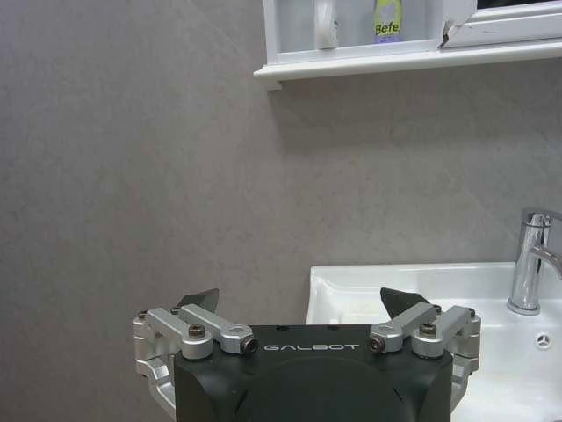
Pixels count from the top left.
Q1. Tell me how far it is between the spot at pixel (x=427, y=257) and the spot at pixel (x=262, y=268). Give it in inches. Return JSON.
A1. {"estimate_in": 13.7}

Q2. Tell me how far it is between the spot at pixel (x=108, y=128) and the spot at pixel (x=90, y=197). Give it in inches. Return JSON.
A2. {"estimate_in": 6.4}

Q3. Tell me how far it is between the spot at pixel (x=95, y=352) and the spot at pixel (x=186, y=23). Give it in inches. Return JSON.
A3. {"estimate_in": 31.7}

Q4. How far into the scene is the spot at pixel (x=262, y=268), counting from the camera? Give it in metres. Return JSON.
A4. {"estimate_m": 0.761}

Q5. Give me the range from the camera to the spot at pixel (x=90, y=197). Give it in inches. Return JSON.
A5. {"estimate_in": 30.6}

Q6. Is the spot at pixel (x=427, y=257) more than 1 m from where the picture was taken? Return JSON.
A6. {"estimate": false}

